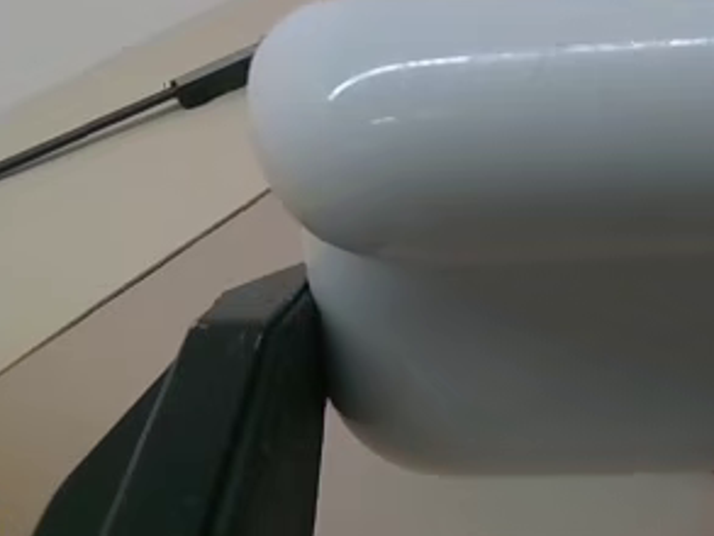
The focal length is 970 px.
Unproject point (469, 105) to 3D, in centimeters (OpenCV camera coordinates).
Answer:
(0.8, -1.2, 6.8)

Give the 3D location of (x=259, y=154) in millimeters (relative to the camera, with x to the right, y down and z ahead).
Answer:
(-7, -9, 75)

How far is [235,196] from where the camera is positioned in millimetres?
426

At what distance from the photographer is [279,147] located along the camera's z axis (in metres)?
0.07

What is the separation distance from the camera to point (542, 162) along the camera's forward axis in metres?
0.07

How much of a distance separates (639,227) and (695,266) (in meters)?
0.01

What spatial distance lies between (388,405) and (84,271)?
330 millimetres

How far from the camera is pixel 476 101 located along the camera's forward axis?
2.68 inches

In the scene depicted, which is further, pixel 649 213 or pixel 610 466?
pixel 610 466

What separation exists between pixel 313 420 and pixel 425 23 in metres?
0.04

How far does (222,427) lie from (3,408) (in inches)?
10.50

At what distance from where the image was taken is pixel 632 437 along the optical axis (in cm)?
8.9

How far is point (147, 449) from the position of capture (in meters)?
0.07

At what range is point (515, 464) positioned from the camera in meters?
0.09

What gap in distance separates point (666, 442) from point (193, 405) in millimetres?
44

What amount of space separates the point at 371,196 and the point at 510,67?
14mm

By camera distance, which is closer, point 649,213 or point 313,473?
point 649,213

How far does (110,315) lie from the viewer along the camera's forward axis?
356mm

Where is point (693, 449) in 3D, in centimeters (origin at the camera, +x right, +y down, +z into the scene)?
(3.2, 1.7, 8.8)

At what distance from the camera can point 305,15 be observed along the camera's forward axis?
75mm
